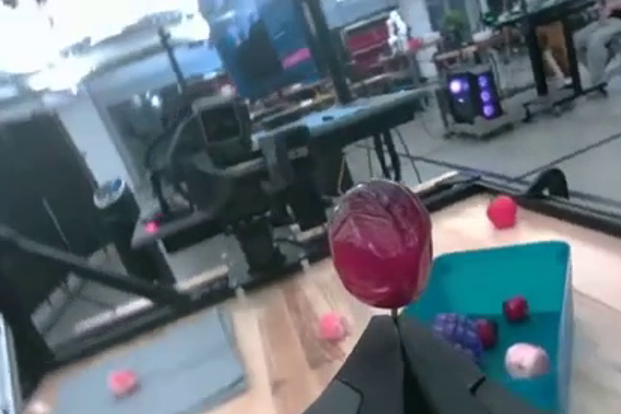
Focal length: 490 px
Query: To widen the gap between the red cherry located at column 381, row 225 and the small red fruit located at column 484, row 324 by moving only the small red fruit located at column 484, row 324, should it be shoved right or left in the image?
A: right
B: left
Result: A
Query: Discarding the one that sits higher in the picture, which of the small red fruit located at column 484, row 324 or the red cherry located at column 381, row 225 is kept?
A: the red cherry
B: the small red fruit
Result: B
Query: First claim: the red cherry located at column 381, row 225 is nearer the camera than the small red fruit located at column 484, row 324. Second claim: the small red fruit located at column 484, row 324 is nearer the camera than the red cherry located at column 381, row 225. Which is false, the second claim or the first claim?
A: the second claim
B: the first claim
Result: A
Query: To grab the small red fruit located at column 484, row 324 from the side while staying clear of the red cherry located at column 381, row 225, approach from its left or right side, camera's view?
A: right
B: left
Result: A
